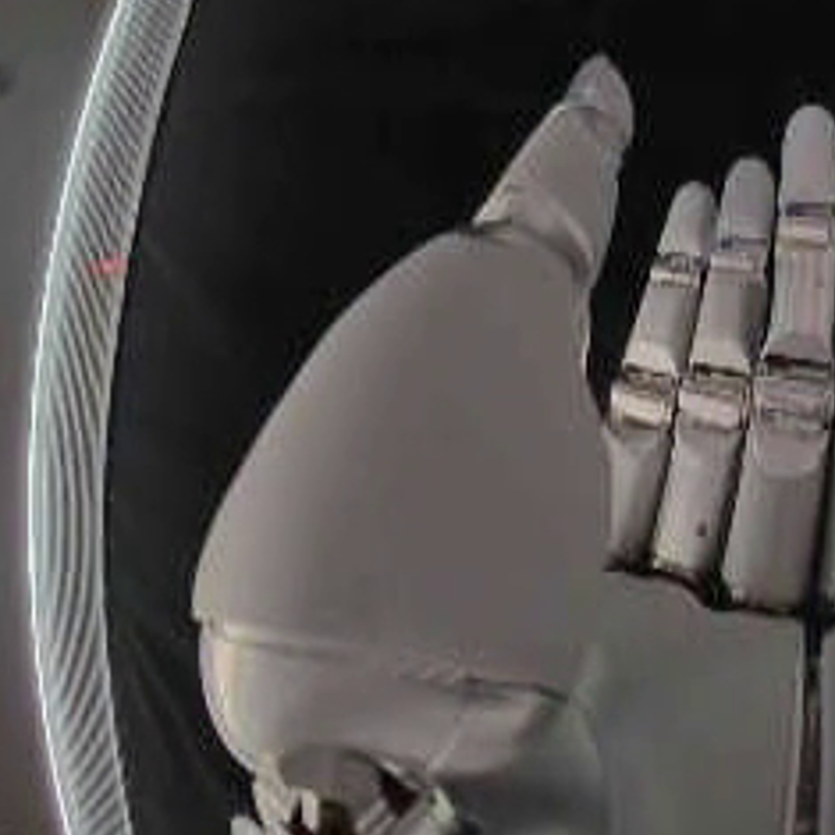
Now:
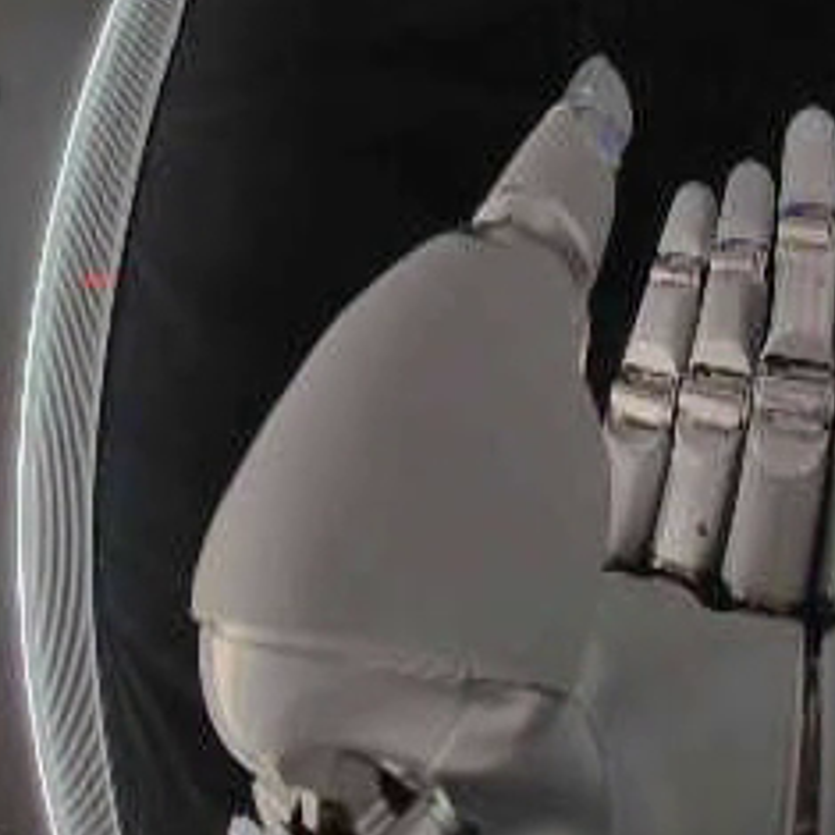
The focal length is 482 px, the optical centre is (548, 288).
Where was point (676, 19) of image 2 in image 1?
[682, 19]
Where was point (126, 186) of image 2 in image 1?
[136, 173]
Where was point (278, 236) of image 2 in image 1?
[288, 225]
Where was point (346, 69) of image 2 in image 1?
[355, 61]
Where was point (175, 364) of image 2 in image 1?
[185, 350]
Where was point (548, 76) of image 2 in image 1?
[551, 75]
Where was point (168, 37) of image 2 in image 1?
[179, 22]
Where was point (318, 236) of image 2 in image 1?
[326, 226]
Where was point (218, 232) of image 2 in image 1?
[227, 221]
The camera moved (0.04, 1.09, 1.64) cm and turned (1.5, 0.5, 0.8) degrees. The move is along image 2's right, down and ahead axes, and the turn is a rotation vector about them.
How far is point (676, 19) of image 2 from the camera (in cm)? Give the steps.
Match in image 1: (682, 19)
Lens distortion: too large to triangulate
Depth by eye ≈ 63.8 cm
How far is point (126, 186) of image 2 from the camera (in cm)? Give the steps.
Match in image 1: (136, 173)
Lens distortion: too large to triangulate
Depth by eye ≈ 104.5 cm
